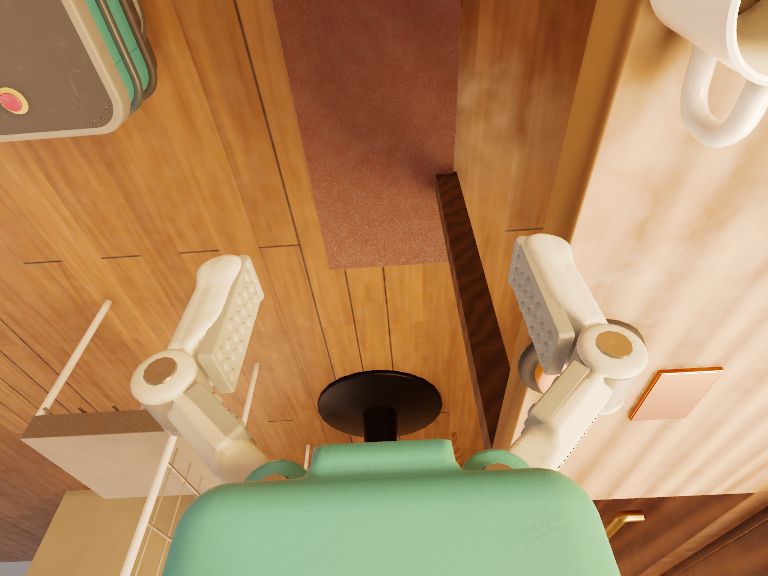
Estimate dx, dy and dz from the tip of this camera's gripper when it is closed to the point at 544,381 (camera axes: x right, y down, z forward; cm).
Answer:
(14.2, 8.9, 26.1)

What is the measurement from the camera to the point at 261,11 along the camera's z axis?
92.8 centimetres

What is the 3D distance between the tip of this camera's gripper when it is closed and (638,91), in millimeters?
199

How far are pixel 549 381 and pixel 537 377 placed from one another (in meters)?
0.011

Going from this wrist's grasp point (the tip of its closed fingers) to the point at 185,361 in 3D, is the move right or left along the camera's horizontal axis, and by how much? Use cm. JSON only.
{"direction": "left", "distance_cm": 4.1}

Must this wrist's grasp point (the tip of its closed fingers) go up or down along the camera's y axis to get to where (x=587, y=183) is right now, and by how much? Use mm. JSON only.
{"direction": "up", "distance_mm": 58}

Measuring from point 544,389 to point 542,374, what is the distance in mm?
22

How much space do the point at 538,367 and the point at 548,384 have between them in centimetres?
1.7

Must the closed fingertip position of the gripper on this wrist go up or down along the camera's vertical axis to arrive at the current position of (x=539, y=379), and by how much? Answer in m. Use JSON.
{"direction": "down", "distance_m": 0.088}

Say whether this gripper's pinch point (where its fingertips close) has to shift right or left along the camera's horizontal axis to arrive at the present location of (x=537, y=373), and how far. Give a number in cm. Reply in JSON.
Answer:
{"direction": "right", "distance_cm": 13.7}

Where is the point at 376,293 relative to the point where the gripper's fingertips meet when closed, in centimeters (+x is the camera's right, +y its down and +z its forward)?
(-2.6, 2.6, 141.8)

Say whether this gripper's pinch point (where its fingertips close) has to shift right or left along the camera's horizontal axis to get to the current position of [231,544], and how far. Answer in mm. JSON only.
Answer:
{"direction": "left", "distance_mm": 18}

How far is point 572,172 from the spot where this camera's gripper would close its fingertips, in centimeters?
22.1

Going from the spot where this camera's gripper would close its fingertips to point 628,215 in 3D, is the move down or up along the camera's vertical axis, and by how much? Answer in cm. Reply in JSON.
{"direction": "up", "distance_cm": 4.1}

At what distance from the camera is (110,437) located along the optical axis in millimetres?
1169

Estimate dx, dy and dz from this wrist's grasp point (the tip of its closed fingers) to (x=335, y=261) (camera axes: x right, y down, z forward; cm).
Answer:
(-15.9, -8.0, 129.6)

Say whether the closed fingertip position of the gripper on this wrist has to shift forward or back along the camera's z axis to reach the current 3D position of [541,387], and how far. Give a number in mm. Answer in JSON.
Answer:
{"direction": "forward", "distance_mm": 270}

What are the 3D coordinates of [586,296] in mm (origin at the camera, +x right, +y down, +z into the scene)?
(45, 2, 96)

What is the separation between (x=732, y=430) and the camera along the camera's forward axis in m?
0.501

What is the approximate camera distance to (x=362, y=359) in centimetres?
181.2
